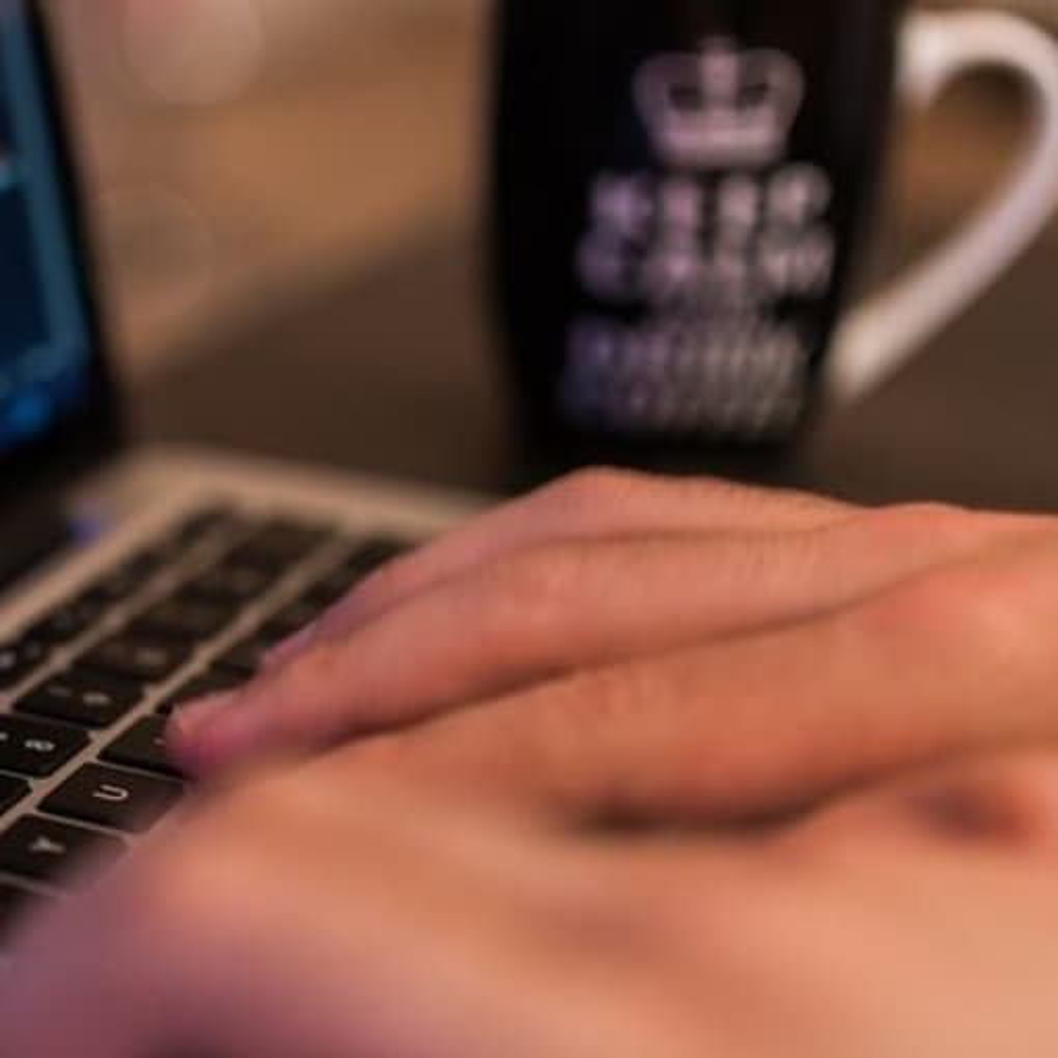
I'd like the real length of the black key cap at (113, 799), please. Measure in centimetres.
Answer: 1.5
